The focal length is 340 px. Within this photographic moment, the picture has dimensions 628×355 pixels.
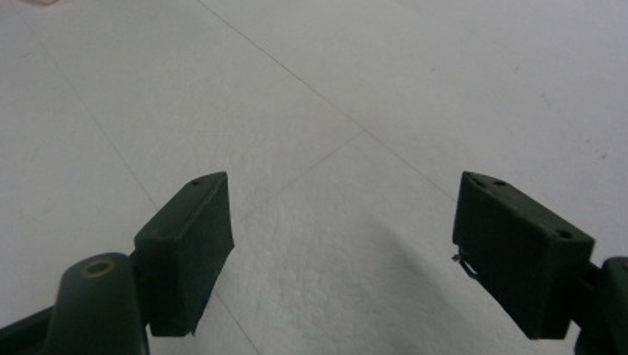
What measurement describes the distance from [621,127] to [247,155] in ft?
0.588

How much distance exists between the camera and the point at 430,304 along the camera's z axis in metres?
0.116

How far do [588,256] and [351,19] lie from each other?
187 millimetres

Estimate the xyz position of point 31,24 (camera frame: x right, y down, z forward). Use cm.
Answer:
(-16.9, -9.2, 20.0)

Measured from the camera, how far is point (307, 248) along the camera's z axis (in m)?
0.126

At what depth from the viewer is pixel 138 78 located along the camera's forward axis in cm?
17.6

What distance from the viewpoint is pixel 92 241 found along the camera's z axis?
126 millimetres

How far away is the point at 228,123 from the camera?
16.0cm

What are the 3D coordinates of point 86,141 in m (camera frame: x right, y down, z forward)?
(-0.104, -0.016, 0.152)

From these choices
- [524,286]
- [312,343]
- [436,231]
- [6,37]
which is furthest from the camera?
[6,37]

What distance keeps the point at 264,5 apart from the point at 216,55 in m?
0.056

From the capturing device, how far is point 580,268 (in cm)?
6.5

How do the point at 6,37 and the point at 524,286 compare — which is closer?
the point at 524,286

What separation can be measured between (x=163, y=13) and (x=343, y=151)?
0.499 feet

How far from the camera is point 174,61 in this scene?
184mm

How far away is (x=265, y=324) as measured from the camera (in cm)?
11.1

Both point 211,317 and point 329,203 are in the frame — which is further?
point 329,203

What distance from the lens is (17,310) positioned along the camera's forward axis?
0.368ft

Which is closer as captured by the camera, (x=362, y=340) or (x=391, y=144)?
(x=362, y=340)

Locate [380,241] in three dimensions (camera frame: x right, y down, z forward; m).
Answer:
(0.025, 0.024, 0.128)

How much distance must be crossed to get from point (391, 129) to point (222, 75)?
0.093m

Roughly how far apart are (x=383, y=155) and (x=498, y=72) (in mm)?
92

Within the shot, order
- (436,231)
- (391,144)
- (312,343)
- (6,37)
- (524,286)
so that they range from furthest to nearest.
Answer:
(6,37), (391,144), (436,231), (312,343), (524,286)
